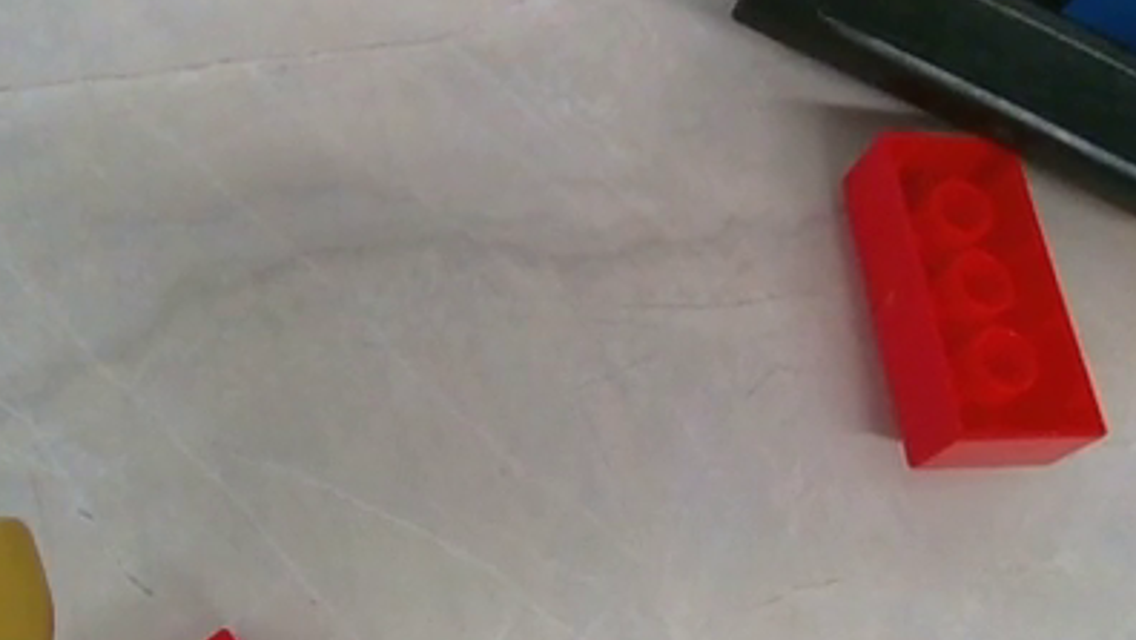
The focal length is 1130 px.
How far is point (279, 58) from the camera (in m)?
0.233
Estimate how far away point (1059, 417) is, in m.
0.206
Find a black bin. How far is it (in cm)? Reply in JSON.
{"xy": [1008, 81], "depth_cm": 22.6}
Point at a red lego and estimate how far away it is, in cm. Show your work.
Location: (971, 299)
Endpoints: (917, 133), (1010, 459)
Size in the image = sqrt((1010 - 917)**2 + (459 - 133)**2) = 339 px
Physical size ~ 6.5 cm
Depth = focal length * physical size / size in the image = 1130 * 6.5 / 339 = 21.7 cm
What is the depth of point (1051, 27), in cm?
22.3
